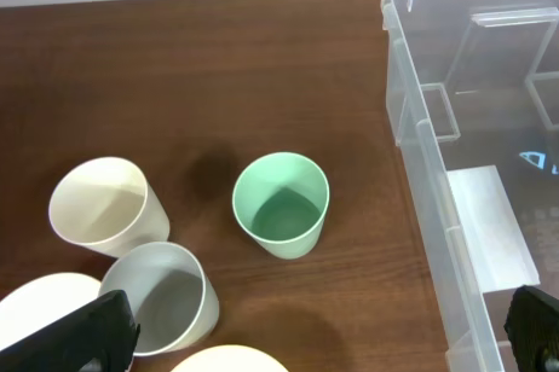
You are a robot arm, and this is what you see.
Are the parallel jaws to the left of the white plate at (229, 365)? Reply YES or NO.
Answer: NO
In the image, to move the white plate at (229, 365) to the green cup, is the direction down or up?
Answer: up
Would the gripper's fingertips pass the white plate at (229, 365) on a forward move of 20 centimeters? Reply YES or NO.
Answer: YES
which way from the green cup are the jaws in the image, right or left?
Answer: right
